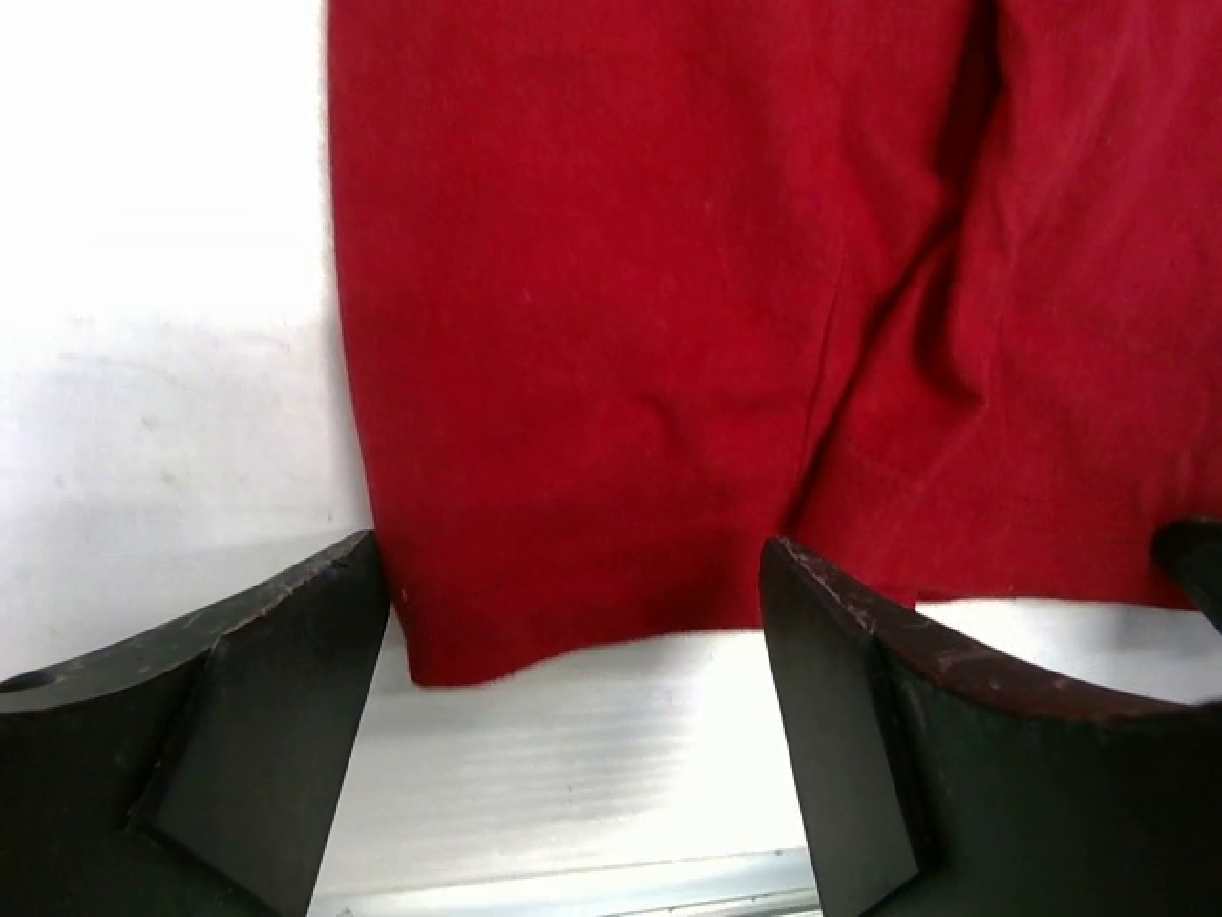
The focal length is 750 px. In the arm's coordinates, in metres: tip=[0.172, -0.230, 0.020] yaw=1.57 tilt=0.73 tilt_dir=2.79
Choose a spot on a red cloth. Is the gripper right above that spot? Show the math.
Red cloth: at (846, 276)
Where the gripper would land: (563, 542)
Error right in the image ≈ 0.063 m
Error up in the image ≈ 0.054 m
Image right, in the arm's axes = (cos(yaw), sin(yaw)) = (cos(1.57), sin(1.57)) = (0.001, 1.000)
Image up, in the arm's axes = (-sin(yaw), cos(yaw)) = (-1.000, 0.001)
Move = error right × image right + error up × image up = 0.063 × (0.001, 1.000) + 0.054 × (-1.000, 0.001) = (-0.054, 0.063) m
Target = tip + move = (0.172, -0.230) + (-0.054, 0.063) = (0.118, -0.167) m
Length of the move = √((-0.054)² + 0.063²) = 0.083 m
Lined up (within 0.02 m)? 0.083 ≥ 0.02, so no
